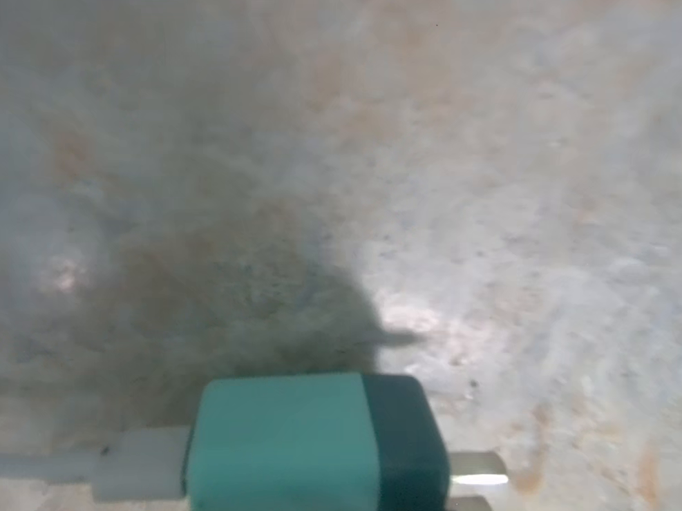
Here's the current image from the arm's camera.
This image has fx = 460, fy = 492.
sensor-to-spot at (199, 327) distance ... 10.5 cm.
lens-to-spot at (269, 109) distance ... 9.1 cm.
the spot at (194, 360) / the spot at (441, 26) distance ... 8.6 cm.
